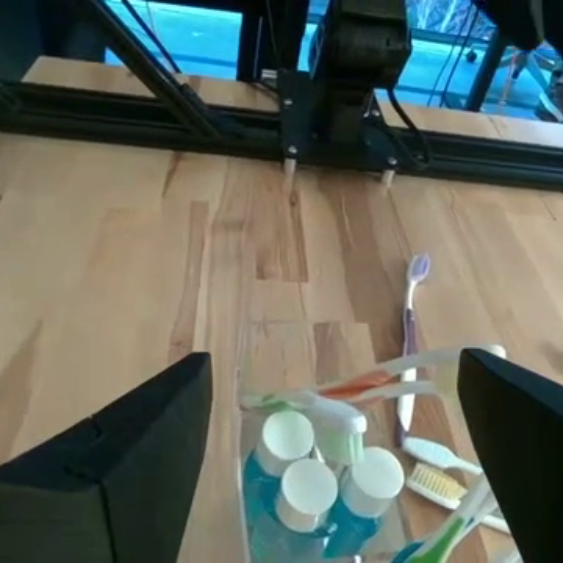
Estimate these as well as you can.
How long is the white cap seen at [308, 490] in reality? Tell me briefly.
My estimate is 2.9 centimetres.
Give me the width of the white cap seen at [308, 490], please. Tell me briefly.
Roughly 2.0 centimetres.
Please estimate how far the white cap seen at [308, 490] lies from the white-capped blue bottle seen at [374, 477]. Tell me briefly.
2.8 centimetres
